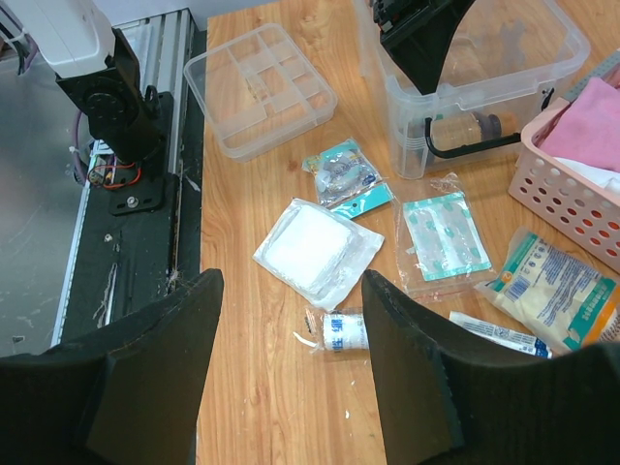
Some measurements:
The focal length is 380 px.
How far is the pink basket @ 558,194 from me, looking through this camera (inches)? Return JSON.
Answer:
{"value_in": 13.0}
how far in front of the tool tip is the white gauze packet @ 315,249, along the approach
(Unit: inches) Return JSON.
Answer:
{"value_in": 6.0}
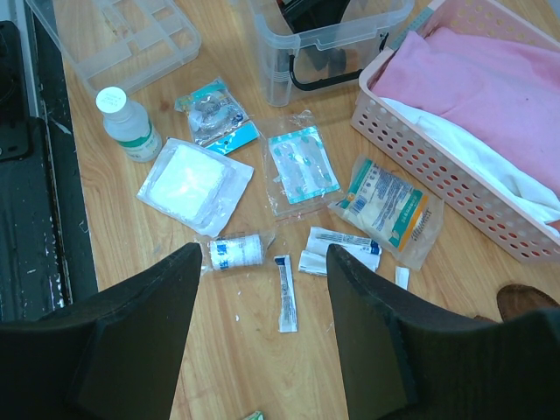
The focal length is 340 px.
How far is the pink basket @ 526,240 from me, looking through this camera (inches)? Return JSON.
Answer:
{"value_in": 13.9}
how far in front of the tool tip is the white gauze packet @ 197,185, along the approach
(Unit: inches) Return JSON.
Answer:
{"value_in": 7.5}
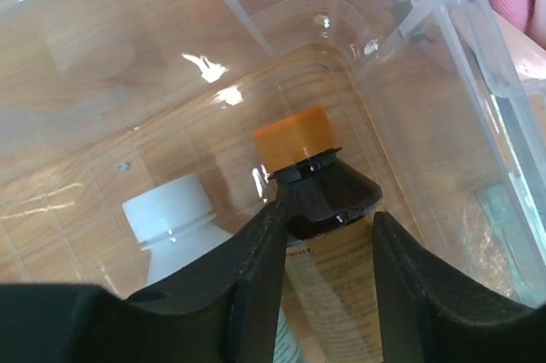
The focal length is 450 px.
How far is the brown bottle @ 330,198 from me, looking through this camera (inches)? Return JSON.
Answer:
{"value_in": 5.5}
